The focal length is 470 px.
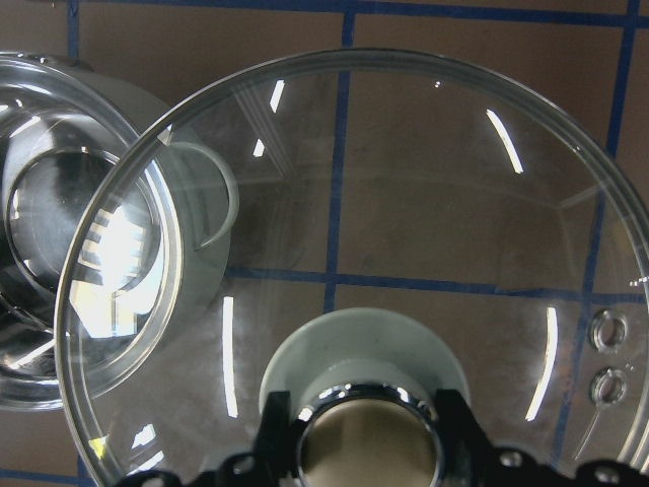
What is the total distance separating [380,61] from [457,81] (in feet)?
0.104

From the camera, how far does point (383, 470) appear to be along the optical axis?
12.6cm

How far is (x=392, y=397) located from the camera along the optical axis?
0.424 ft

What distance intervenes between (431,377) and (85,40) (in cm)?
42.1

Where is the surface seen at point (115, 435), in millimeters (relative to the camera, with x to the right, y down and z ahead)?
(-93, 84, 201)

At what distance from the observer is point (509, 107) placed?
188 millimetres

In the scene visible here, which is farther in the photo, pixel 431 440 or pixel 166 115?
pixel 166 115

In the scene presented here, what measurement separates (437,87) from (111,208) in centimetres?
14.7

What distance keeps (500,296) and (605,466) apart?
279 millimetres

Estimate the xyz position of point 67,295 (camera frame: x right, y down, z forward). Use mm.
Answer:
(-113, 24, 200)

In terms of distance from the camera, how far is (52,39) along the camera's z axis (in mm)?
411

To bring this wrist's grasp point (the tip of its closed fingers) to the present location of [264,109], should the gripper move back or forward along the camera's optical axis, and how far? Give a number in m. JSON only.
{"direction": "forward", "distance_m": 0.042}

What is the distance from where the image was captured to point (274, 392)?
0.152m

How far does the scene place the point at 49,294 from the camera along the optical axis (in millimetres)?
416

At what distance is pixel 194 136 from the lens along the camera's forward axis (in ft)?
0.660

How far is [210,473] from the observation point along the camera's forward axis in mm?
111

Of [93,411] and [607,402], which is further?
[607,402]

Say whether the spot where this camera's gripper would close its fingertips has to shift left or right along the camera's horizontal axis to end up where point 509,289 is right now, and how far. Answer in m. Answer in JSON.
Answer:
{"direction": "right", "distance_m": 0.129}

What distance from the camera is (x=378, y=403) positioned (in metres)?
0.128

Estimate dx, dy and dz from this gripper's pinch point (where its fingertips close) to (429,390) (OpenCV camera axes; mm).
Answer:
(20, -13, -11)

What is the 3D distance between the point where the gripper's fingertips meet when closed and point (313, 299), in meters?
0.202

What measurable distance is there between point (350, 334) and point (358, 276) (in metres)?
0.222

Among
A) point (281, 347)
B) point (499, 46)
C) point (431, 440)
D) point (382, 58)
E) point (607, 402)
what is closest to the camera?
point (431, 440)

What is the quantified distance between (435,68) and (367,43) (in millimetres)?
243

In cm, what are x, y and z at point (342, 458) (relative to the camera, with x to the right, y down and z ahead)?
(0.3, 5.9, 12.7)

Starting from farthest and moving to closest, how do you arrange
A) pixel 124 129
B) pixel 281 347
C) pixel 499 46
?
pixel 499 46 → pixel 124 129 → pixel 281 347

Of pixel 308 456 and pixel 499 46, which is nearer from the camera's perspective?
pixel 308 456
